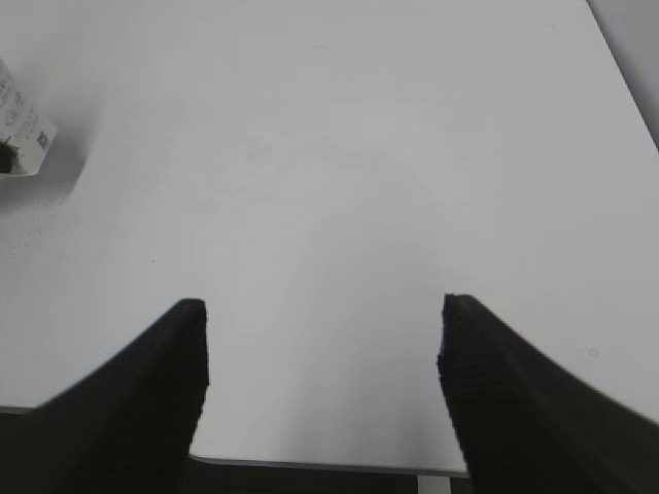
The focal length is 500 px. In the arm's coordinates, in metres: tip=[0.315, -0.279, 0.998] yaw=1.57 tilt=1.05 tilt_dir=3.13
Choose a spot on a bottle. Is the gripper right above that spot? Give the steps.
Bottle: at (21, 128)
Where the gripper would land: (316, 491)
Error right in the image ≈ -0.212 m
Error up in the image ≈ 0.229 m
Image right, in the arm's axes = (cos(yaw), sin(yaw)) = (cos(1.57), sin(1.57)) = (0.001, 1.000)
Image up, in the arm's axes = (-sin(yaw), cos(yaw)) = (-1.000, 0.001)
Move = error right * image right + error up * image up = -0.212 * (0.001, 1.000) + 0.229 * (-1.000, 0.001) = (-0.229, -0.212) m
New position = tip + move = (0.315, -0.279) + (-0.229, -0.212) = (0.086, -0.491) m
Length of the move = sqrt((-0.229)^2 + (-0.212)^2) = 0.312 m
Lined up (within 0.02 m)? 0.312 >= 0.02, so no
